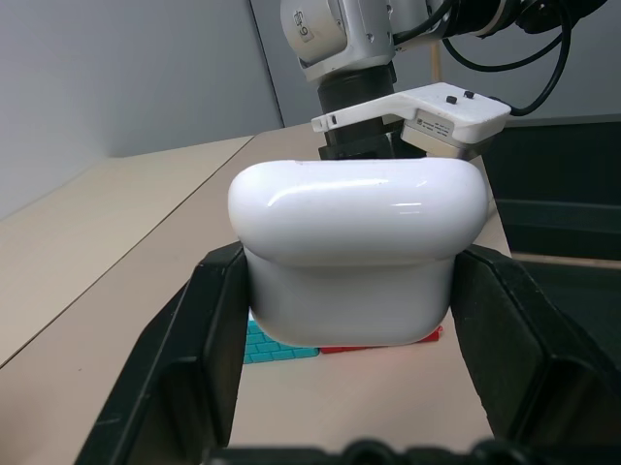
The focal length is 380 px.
* **deeper of the point at (418,266) and the point at (561,397):** point at (418,266)
* **the point at (243,272) z distance from camera (cm):** 8.5
* **camera depth of the point at (152,227) (cm):** 46.1
